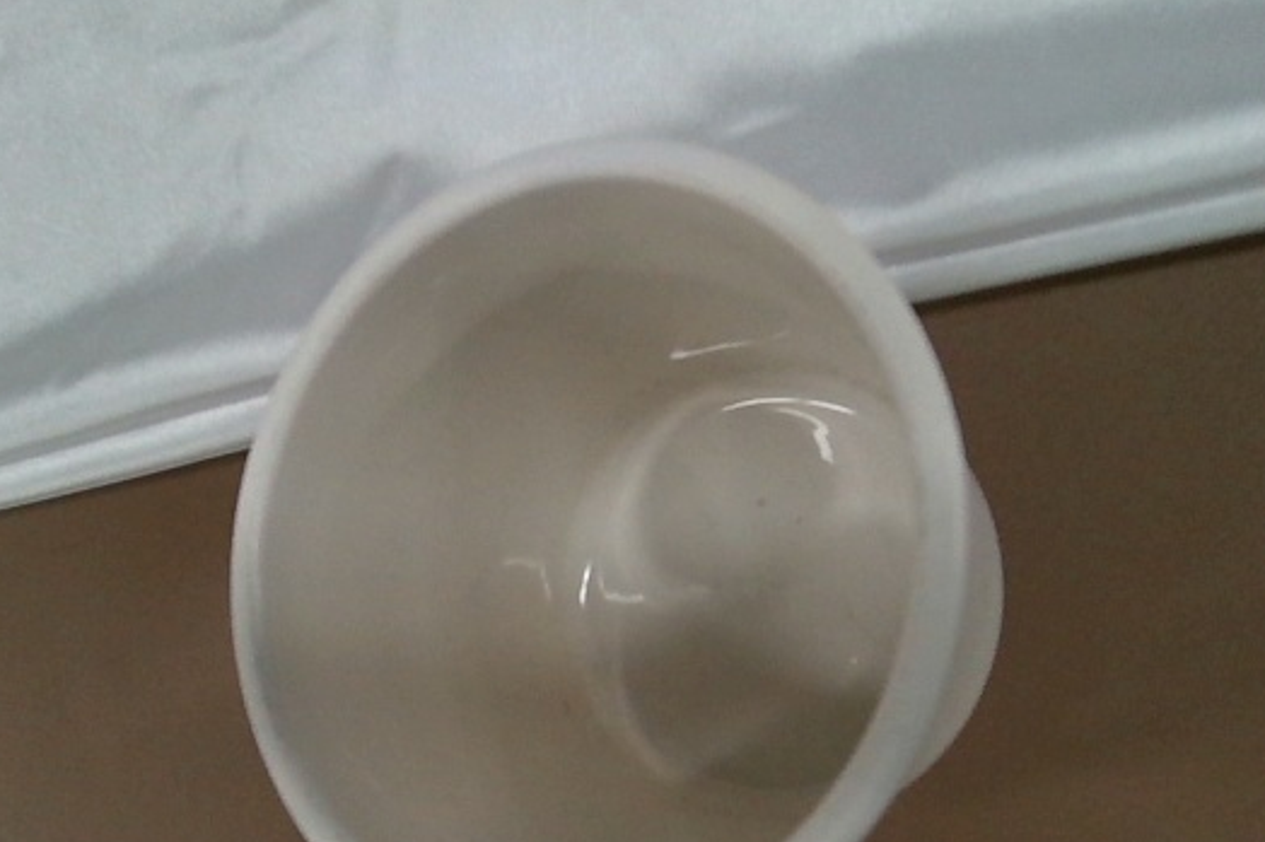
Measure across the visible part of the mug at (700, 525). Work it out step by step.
Actual size: about 9.1 cm
Endpoints: (247, 707), (956, 424)
Apparent size = sqrt((956 - 247)^2 + (707 - 424)^2) = 763 px
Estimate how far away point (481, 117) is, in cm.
23.3
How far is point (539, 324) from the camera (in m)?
0.147
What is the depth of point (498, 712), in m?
0.165
